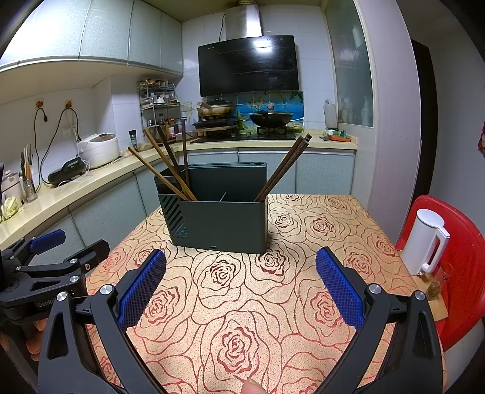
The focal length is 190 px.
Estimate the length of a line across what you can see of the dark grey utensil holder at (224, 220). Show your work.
Physical size ≈ 17.3 cm
Edges: (210, 164), (211, 249)
Size in pixels = √((211 - 210)² + (249 - 164)²) = 85 px
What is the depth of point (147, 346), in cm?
17.1
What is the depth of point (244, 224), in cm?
32.8
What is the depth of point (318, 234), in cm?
39.0
